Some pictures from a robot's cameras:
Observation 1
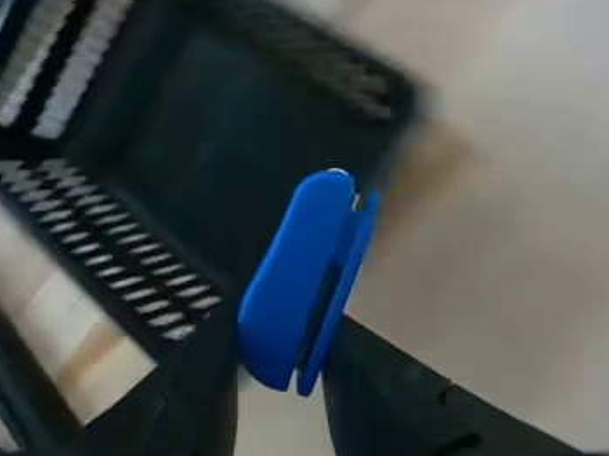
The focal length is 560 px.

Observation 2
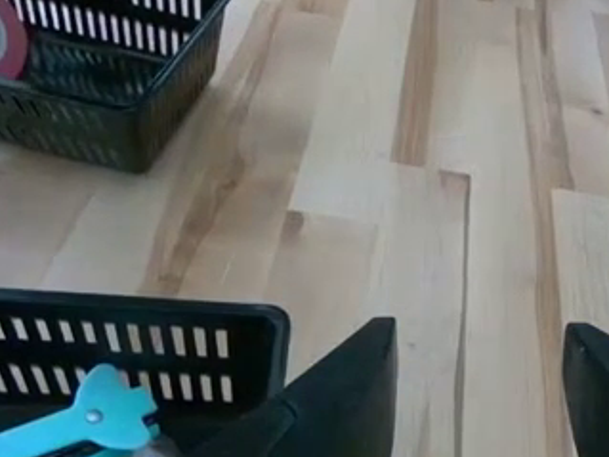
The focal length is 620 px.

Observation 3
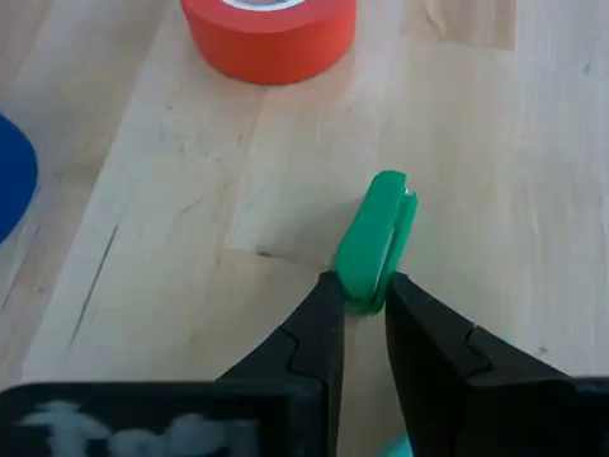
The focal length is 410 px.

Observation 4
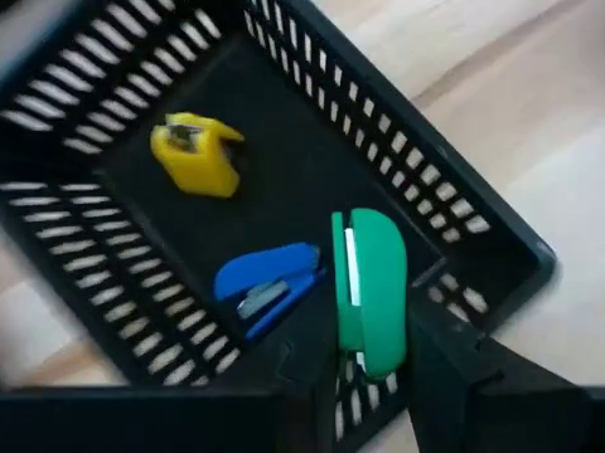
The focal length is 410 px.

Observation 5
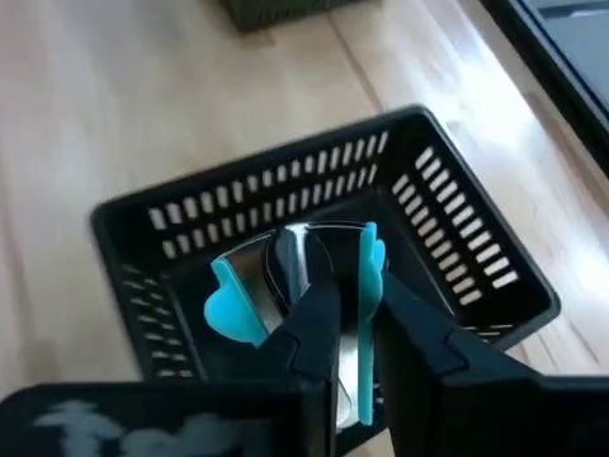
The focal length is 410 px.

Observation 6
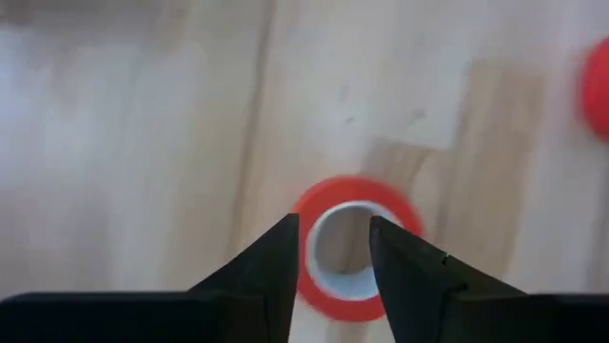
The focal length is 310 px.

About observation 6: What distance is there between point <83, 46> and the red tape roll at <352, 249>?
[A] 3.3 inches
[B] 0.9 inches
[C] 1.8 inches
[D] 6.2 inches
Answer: [D]
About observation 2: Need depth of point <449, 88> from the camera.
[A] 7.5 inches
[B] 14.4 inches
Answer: [B]
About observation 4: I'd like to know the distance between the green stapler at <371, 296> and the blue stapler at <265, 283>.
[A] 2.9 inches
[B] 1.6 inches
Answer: [A]
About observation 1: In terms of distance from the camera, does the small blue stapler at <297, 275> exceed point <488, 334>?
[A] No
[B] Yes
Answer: [A]
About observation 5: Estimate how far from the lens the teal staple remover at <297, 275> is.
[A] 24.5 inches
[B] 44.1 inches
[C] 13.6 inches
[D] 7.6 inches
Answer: [D]
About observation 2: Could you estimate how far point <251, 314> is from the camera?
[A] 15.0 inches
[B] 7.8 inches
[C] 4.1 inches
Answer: [B]
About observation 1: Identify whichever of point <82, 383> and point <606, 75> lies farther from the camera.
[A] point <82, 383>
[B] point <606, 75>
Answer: [A]
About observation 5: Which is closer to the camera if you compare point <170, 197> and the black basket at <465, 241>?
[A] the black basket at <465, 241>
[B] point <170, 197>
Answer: [B]
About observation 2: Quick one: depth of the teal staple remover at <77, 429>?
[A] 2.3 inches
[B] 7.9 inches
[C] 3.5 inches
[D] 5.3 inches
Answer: [B]
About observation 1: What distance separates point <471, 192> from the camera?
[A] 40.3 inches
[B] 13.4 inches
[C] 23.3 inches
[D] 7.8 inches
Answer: [D]
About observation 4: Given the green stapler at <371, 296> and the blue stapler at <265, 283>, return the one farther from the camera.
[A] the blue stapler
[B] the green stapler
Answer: [A]
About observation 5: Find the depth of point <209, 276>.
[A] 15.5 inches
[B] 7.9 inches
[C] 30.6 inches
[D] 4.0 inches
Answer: [B]
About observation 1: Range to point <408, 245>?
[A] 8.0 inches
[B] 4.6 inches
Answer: [A]
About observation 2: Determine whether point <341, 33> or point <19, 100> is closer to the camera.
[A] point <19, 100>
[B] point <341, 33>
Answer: [A]
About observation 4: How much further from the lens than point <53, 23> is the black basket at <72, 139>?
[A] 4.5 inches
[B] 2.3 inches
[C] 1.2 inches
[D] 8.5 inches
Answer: [C]
